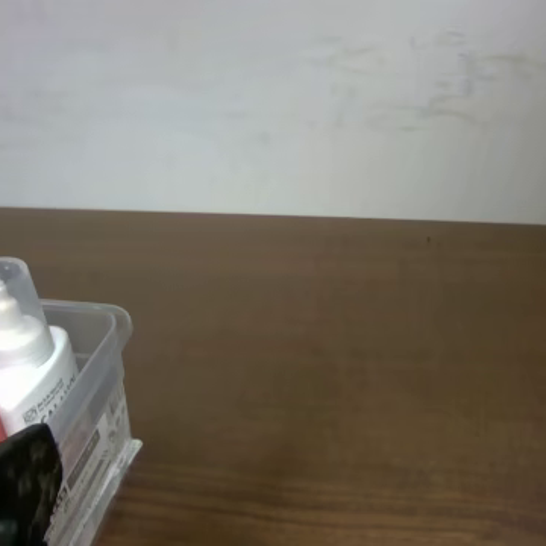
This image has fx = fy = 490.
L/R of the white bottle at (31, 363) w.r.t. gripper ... Left.
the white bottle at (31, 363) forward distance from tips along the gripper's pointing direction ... 10.9 centimetres.
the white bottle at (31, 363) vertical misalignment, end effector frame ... Down: 5.7 centimetres.
